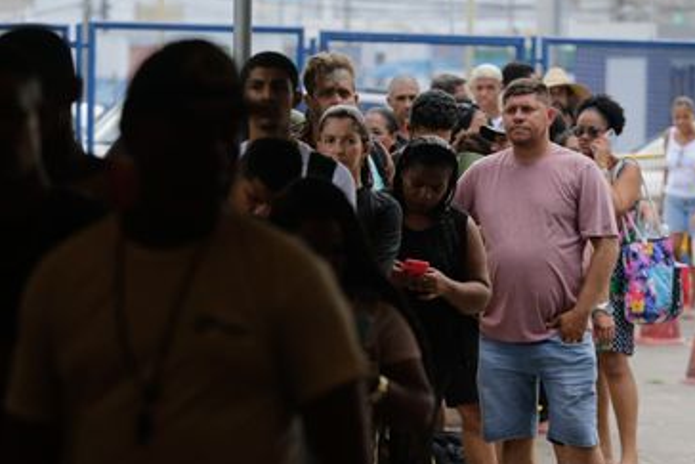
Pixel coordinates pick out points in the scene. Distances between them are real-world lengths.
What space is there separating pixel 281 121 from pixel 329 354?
3135mm

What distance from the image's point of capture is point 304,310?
370cm

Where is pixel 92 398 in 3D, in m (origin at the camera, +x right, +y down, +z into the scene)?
(-0.42, 0.27, 3.75)

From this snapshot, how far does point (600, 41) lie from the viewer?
917 inches

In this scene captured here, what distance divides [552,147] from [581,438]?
1.18 meters

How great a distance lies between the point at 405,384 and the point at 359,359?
5.18ft

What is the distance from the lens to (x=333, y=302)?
147 inches

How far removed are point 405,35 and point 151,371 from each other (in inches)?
732

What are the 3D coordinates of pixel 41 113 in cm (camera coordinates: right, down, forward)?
(-64, -25, 474)

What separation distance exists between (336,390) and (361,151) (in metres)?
4.23

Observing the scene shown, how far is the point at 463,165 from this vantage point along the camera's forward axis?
10.9 metres

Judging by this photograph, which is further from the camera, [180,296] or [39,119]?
[39,119]

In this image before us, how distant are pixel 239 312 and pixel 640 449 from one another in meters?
9.46

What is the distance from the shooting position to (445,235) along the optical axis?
842cm

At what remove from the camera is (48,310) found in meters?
3.75

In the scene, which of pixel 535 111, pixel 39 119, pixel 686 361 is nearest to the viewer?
pixel 39 119

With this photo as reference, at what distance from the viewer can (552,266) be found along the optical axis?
29.5 ft

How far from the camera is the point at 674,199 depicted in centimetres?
2104

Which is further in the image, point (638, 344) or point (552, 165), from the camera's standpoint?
point (638, 344)

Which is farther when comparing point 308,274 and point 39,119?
point 39,119

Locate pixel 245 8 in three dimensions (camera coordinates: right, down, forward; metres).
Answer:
(-0.40, -0.87, 8.85)

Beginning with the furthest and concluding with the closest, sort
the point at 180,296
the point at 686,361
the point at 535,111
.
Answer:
the point at 686,361 > the point at 535,111 > the point at 180,296

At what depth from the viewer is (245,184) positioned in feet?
19.7
